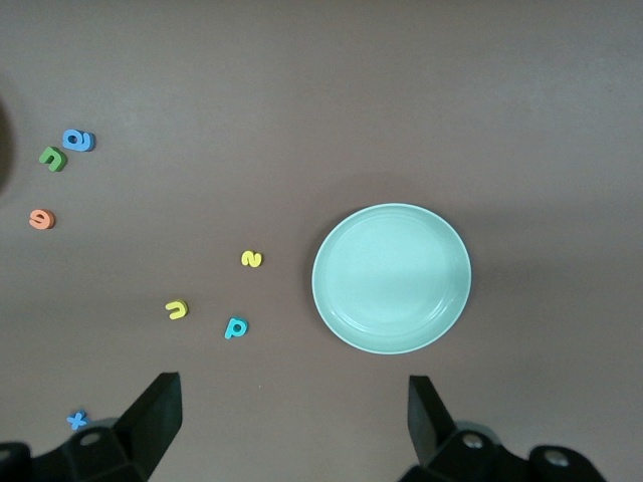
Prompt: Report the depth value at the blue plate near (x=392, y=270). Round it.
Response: about 50 cm

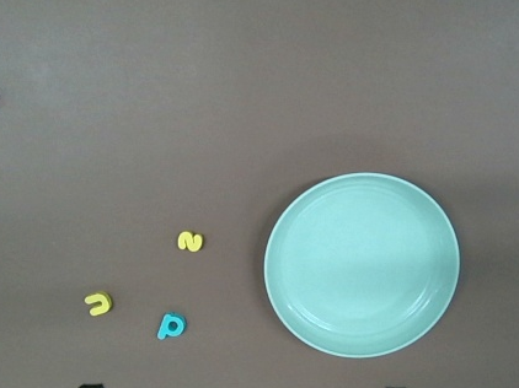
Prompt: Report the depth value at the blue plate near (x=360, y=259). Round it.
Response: about 50 cm

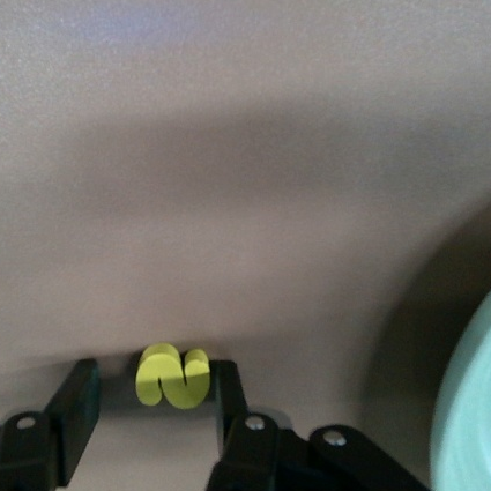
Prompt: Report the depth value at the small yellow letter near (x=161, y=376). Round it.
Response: about 15 cm

